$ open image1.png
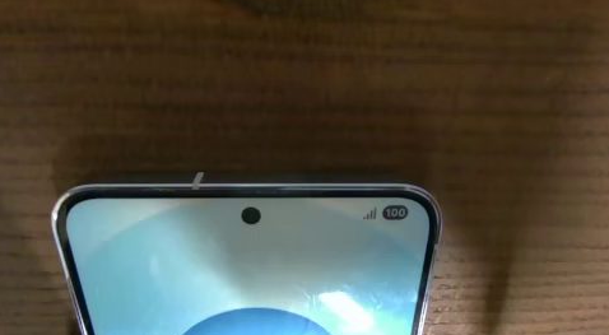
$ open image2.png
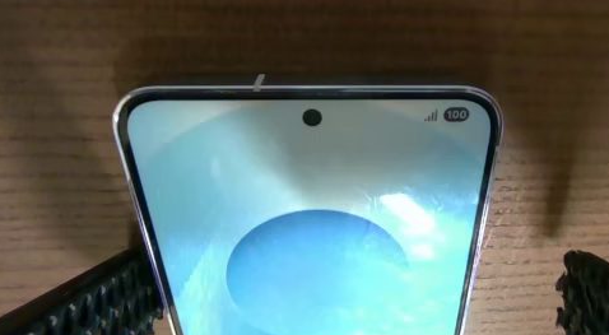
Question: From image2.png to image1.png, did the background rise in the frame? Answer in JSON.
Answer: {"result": "no"}

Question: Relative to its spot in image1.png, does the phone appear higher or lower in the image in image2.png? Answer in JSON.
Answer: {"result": "higher"}

